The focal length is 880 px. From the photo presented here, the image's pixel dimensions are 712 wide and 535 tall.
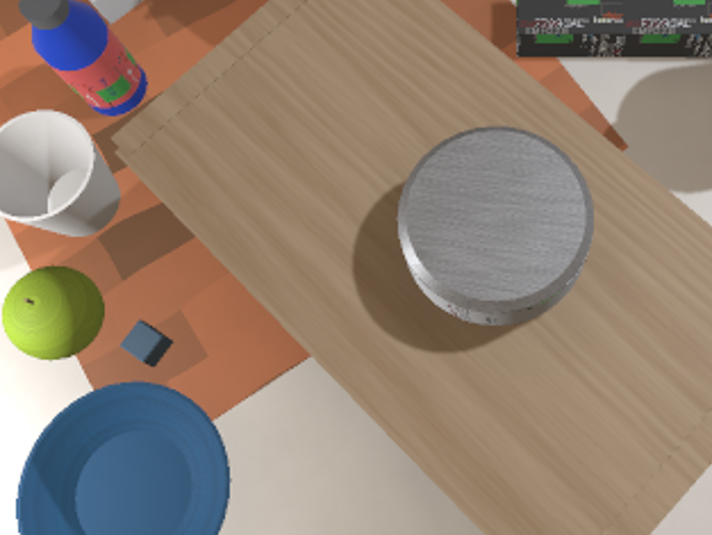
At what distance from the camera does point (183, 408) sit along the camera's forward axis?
65.6cm

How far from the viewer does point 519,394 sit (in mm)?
386

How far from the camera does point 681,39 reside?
2.170ft

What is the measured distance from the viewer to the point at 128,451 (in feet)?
2.197

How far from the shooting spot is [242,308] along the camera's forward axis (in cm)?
69.0

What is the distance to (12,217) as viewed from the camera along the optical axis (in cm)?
65.1

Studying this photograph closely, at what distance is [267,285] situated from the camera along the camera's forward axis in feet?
1.369

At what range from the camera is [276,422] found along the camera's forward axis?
66.3 cm
